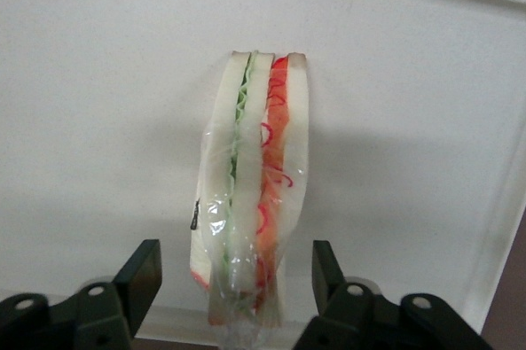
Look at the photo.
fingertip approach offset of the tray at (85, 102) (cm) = 6.4
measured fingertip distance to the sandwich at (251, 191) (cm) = 3.3
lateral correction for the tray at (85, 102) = left
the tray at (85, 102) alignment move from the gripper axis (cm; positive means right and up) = (-9.9, 6.8)
